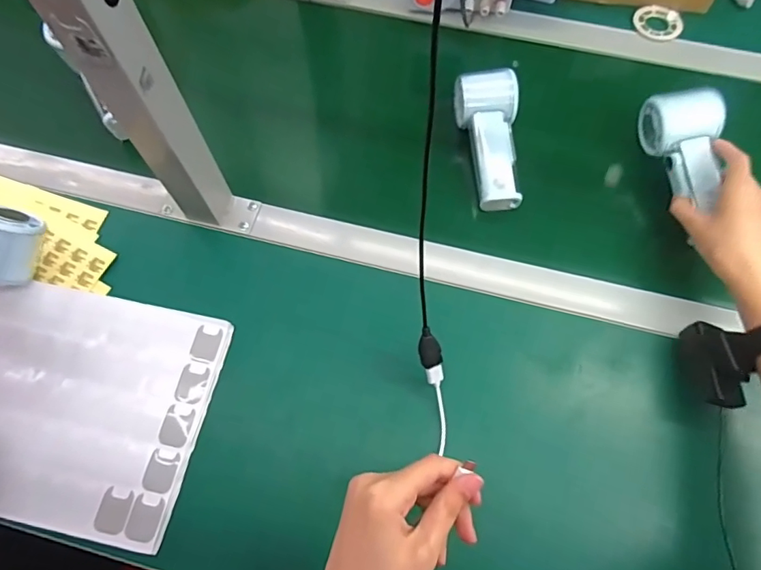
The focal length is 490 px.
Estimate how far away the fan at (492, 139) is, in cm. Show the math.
Edge pixels: (486, 70), (490, 212)
Real size: about 14.7 cm
Apparent size = sqrt((490 - 486)^2 + (212 - 70)^2) = 142 px
Depth = focal length * real size / apparent size = 490 * 14.7 / 142 = 50.7 cm
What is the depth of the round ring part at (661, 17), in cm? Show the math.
Edge pixels: (632, 23), (683, 23)
Real size: about 6.3 cm
Apparent size = 683 - 632 = 51 px
Depth = focal length * real size / apparent size = 490 * 6.3 / 51 = 60.5 cm
